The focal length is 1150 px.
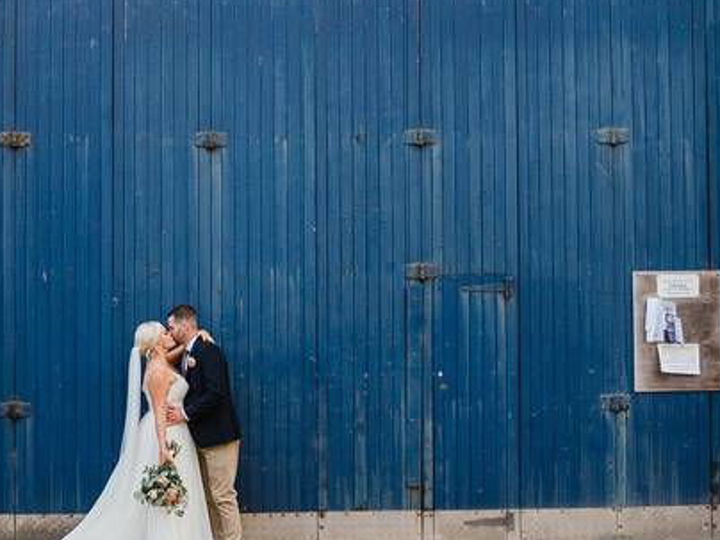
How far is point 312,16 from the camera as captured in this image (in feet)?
29.6

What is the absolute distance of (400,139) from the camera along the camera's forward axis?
901 cm

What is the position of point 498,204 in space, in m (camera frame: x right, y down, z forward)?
(1.09, -0.52, 9.00)

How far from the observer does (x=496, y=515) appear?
893 cm

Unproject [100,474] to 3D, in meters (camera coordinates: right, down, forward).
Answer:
(-1.98, 1.57, 8.90)

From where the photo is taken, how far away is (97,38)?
898 cm

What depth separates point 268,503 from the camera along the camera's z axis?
8.92 m

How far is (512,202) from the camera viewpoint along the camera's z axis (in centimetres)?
900

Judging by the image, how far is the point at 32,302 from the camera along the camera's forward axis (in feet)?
29.3

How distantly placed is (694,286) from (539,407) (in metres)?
1.55

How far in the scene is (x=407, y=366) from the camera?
899 centimetres

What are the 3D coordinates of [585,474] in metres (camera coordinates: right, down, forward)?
(1.76, 1.60, 8.98)

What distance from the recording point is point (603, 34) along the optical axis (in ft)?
29.7

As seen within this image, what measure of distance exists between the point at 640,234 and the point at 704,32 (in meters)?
1.70

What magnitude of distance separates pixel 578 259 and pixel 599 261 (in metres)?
0.17

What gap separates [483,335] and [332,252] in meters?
1.35

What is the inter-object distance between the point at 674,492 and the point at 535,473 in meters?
1.11

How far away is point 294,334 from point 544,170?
2.34 meters
